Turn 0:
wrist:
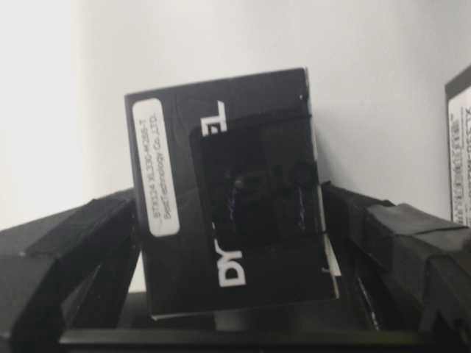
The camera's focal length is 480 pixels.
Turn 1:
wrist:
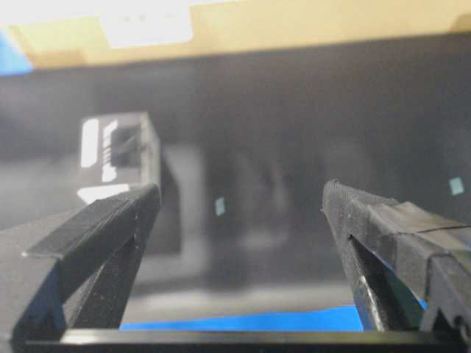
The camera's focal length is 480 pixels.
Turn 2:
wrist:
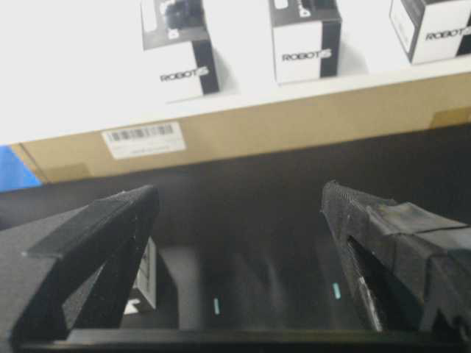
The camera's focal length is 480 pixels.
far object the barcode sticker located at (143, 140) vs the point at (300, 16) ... barcode sticker located at (143, 140)
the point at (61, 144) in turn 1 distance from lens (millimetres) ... 412
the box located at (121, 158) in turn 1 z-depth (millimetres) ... 348
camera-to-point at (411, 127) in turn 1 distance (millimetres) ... 406
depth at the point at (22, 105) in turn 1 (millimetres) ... 428
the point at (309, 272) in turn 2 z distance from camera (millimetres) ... 392
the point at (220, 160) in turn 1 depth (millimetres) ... 402
